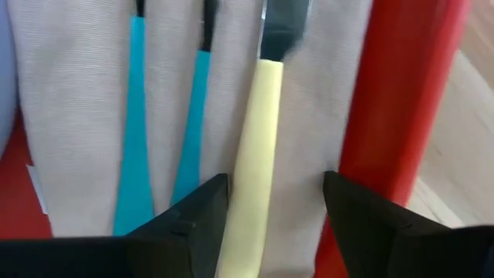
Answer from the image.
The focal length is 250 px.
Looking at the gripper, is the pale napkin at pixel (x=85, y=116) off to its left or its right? left
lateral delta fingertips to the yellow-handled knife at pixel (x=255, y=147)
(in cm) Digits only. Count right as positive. -0.9
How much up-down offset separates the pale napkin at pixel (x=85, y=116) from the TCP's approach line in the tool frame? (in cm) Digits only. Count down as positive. -3.1
